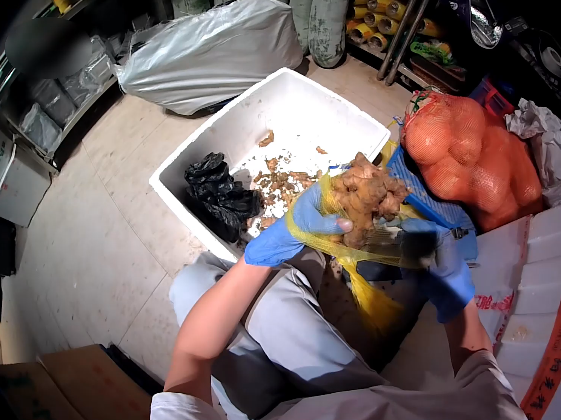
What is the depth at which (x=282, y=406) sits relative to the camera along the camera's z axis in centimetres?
29.9

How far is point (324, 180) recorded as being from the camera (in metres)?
0.25

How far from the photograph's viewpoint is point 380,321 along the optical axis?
2.264 ft

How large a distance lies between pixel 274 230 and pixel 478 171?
2.119ft

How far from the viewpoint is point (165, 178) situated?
0.60m

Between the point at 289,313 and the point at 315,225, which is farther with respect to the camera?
the point at 289,313

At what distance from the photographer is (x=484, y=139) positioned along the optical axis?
0.48m

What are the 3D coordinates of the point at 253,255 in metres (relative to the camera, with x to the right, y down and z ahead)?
(-0.033, 0.056, 0.282)

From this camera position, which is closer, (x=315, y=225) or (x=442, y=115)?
(x=315, y=225)

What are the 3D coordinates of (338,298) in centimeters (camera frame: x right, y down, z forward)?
(20.2, 32.0, 77.0)

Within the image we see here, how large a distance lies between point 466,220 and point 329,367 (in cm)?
74.3

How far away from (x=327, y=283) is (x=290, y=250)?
0.56m

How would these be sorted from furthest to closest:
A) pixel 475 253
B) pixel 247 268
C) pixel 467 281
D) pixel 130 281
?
1. pixel 130 281
2. pixel 475 253
3. pixel 247 268
4. pixel 467 281

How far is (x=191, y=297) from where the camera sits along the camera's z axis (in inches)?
12.88

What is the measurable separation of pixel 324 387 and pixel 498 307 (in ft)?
1.36

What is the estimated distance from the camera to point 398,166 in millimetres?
731

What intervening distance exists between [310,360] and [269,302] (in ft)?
0.40

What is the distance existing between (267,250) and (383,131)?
55.4cm

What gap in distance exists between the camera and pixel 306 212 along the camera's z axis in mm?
246

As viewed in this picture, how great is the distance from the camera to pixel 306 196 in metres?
0.26

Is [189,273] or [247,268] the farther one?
[189,273]

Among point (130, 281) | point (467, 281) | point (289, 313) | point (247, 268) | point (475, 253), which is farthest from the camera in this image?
point (130, 281)

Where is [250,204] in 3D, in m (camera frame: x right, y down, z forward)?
(-0.098, -0.020, 0.760)
